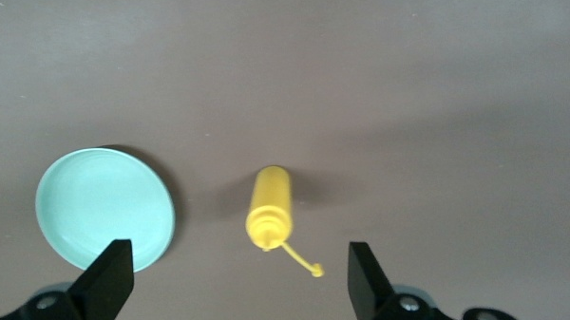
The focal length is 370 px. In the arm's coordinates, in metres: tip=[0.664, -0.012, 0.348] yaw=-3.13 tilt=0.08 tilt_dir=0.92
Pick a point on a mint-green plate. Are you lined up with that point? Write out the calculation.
Mint-green plate: pixel (100, 196)
Going straight down, the gripper lands at: (270, 114)
Offset right in the image: about -0.251 m
Offset up in the image: about -0.120 m
Image right, in the arm's axes = (cos(yaw), sin(yaw)) = (cos(-3.13), sin(-3.13)) = (-1.000, -0.012)
Image up, in the arm's axes = (-sin(yaw), cos(yaw)) = (0.012, -1.000)
Move = offset right * image right + offset up * image up = -0.251 * (-1.000, -0.012) + (-0.120) * (0.012, -1.000) = (0.250, 0.123) m
Target = tip + move = (0.664, -0.012) + (0.250, 0.123) = (0.914, 0.111) m
Distance to move = sqrt(0.250^2 + 0.123^2) = 0.279 m
Lined up (within 0.02 m)? 0.279 >= 0.02, so no
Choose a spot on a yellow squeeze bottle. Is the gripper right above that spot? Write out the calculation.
Yellow squeeze bottle: pixel (269, 224)
Going straight down, the gripper lands at: (270, 114)
Offset right in the image: about 0.003 m
Offset up in the image: about -0.090 m
Image right, in the arm's axes = (cos(yaw), sin(yaw)) = (cos(-3.13), sin(-3.13)) = (-1.000, -0.012)
Image up, in the arm's axes = (-sin(yaw), cos(yaw)) = (0.012, -1.000)
Move = offset right * image right + offset up * image up = 0.003 * (-1.000, -0.012) + (-0.090) * (0.012, -1.000) = (-0.004, 0.090) m
Target = tip + move = (0.664, -0.012) + (-0.004, 0.090) = (0.660, 0.078) m
Distance to move = sqrt((-0.004)^2 + 0.090^2) = 0.090 m
Lined up (within 0.02 m)? 0.090 >= 0.02, so no
